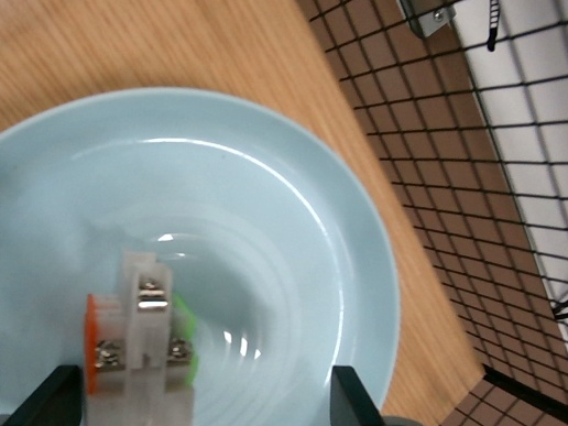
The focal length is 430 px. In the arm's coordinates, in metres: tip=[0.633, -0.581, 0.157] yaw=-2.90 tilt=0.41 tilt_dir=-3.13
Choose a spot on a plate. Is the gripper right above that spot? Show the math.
Plate: at (205, 179)
Where the gripper would land: (204, 387)
Error right in the image ≈ 0.001 m
Error up in the image ≈ 0.081 m
Image right, in the arm's axes = (cos(yaw), sin(yaw)) = (cos(-2.90), sin(-2.90)) = (-0.971, -0.239)
Image up, in the arm's axes = (-sin(yaw), cos(yaw)) = (0.239, -0.971)
Move = error right × image right + error up × image up = 0.001 × (-0.971, -0.239) + 0.081 × (0.239, -0.971) = (0.018, -0.079) m
Target = tip + move = (0.633, -0.581) + (0.018, -0.079) = (0.651, -0.660) m
Length of the move = √(0.018² + (-0.079)²) = 0.081 m
Lined up (within 0.02 m)? 0.081 ≥ 0.02, so no
